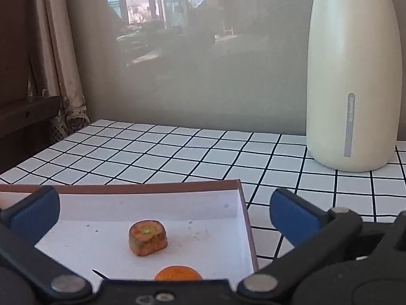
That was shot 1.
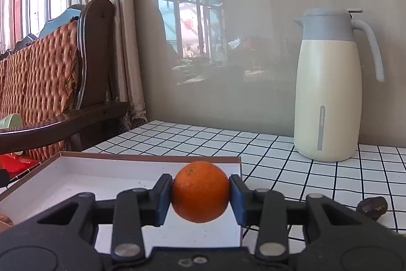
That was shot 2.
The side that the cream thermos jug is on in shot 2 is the right.
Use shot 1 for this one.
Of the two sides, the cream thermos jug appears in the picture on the right.
